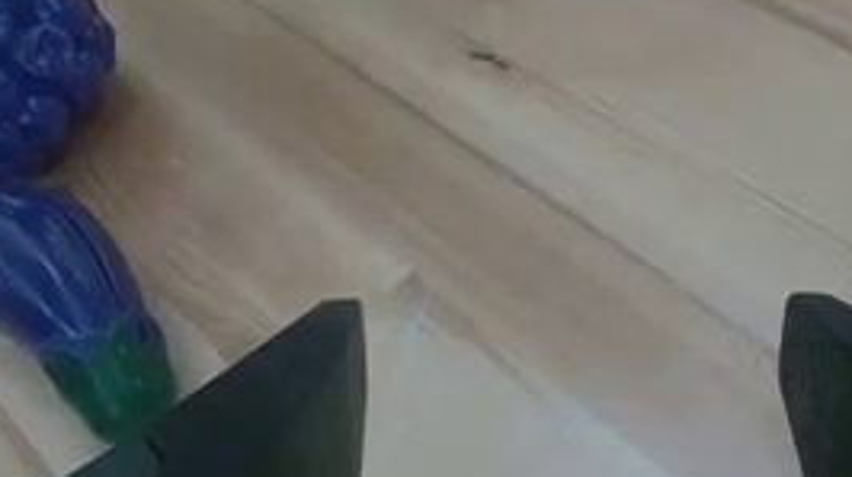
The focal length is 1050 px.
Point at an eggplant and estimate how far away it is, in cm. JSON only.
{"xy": [36, 273], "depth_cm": 23.2}
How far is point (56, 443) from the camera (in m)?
0.240
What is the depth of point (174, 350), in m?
0.248
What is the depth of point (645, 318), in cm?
23.1
